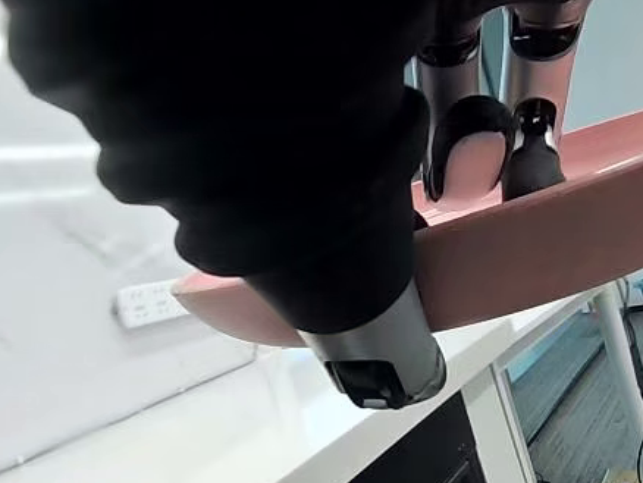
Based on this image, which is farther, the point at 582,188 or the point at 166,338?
the point at 166,338

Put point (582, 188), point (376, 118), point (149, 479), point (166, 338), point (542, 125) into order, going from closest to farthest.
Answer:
point (376, 118), point (582, 188), point (542, 125), point (149, 479), point (166, 338)

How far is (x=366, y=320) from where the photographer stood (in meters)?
0.079

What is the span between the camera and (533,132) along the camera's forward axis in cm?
12.4

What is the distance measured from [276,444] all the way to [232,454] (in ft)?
0.158

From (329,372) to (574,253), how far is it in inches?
2.20

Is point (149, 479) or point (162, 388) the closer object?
point (149, 479)

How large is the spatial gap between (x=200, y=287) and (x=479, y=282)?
80 millimetres

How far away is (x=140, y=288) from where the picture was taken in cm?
87.9

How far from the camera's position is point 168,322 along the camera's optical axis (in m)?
0.918

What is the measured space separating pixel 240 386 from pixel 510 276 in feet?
2.727

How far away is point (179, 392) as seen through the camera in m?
0.916

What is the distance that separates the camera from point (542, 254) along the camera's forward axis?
87mm

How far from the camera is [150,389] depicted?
0.867 metres

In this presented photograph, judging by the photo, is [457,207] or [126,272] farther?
[126,272]

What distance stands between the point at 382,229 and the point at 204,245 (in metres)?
0.027

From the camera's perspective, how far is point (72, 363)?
0.772 metres

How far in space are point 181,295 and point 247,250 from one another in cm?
8.8

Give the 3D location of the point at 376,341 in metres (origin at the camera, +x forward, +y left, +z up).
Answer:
(0.084, -0.011, -0.019)

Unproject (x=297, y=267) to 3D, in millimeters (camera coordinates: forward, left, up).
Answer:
(67, 4, -4)

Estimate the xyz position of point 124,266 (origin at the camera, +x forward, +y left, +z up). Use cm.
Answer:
(87.4, 38.5, -5.0)

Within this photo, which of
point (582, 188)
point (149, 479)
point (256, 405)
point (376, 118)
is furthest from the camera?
point (256, 405)

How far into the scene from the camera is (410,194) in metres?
0.070
